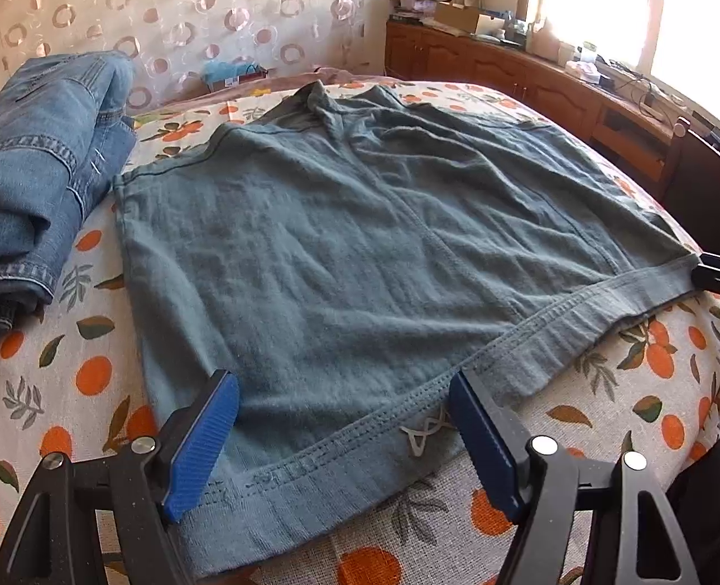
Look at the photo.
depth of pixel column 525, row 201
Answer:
~206 millimeters
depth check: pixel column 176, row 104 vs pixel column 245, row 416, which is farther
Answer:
pixel column 176, row 104
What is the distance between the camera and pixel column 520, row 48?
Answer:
~1342 millimeters
